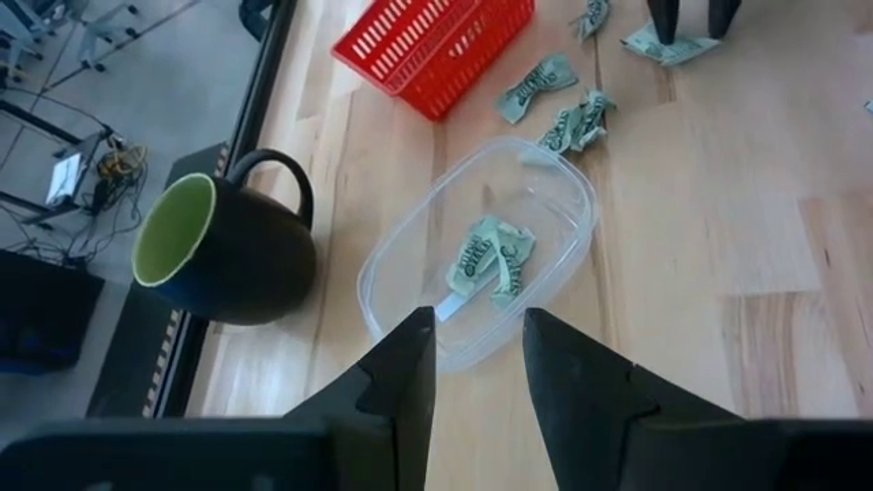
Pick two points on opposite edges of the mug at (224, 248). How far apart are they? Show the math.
Physical size ~ 9.9 cm
Edges: (224, 179), (224, 321)
Apparent size = 321 - 179 = 142 px
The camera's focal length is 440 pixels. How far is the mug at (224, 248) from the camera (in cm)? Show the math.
Depth = focal length * physical size / apparent size = 440 * 9.9 / 142 = 30.7 cm
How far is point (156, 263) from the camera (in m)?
0.310
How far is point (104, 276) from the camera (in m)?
2.266
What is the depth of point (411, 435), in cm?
7.0
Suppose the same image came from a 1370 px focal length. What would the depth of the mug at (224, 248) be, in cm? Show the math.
Depth = focal length * physical size / apparent size = 1370 * 9.9 / 142 = 95.5 cm
